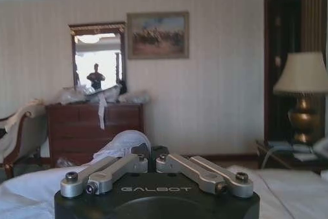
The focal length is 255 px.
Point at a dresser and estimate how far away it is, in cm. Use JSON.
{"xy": [95, 129], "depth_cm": 302.5}
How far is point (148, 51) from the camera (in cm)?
339.7
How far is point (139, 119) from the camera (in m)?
2.986
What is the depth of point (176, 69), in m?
3.402
